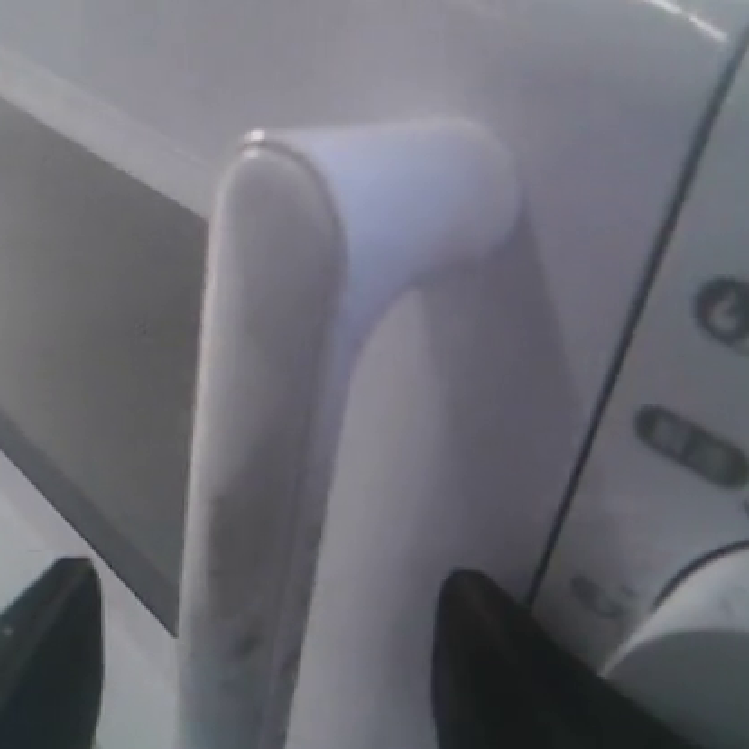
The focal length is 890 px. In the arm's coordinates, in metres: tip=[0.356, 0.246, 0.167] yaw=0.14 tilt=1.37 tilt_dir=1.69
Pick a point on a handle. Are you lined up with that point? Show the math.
Handle: pixel (273, 361)
Where the gripper would land if lowered straight down: (265, 631)
Offset right in the image ≈ -0.002 m
Offset up in the image ≈ 0.006 m
Image right, in the arm's axes = (cos(yaw), sin(yaw)) = (cos(0.14), sin(0.14)) = (0.990, 0.140)
Image up, in the arm's axes = (-sin(yaw), cos(yaw)) = (-0.140, 0.990)
Move = offset right × image right + offset up × image up = -0.002 × (0.990, 0.140) + 0.006 × (-0.140, 0.990) = (-0.003, 0.006) m
Target = tip + move = (0.356, 0.246) + (-0.003, 0.006) = (0.353, 0.252) m
Distance to move = √((-0.003)² + 0.006²) = 0.007 m
Lined up (within 0.02 m)? 0.007 < 0.02, so yes
